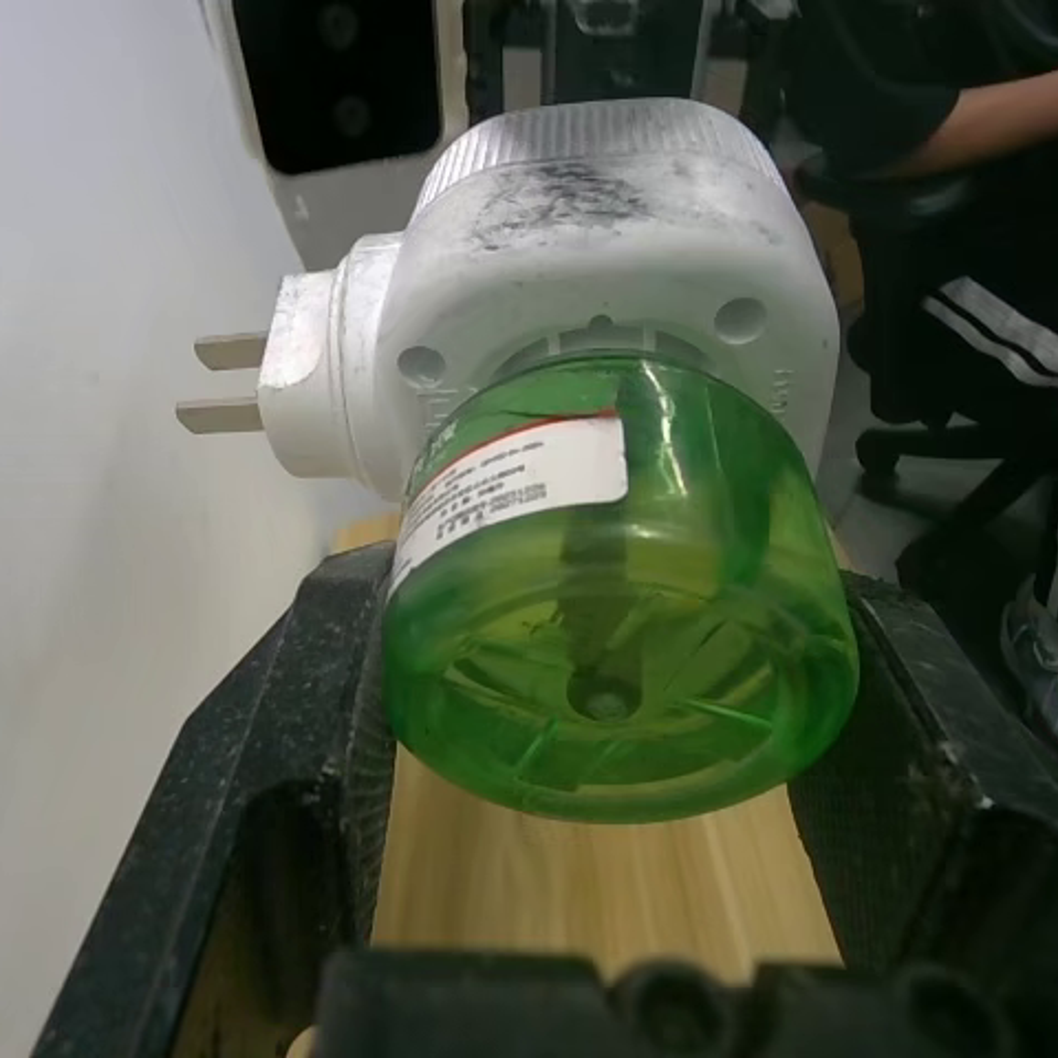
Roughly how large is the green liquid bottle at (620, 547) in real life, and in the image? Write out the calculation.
Actual span ~ 4.4 cm
Opposite edges: (620, 358), (620, 821)
Span in the image = 821 - 358 = 463 px
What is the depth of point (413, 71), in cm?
10.8
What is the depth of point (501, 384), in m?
0.083
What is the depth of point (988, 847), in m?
0.061
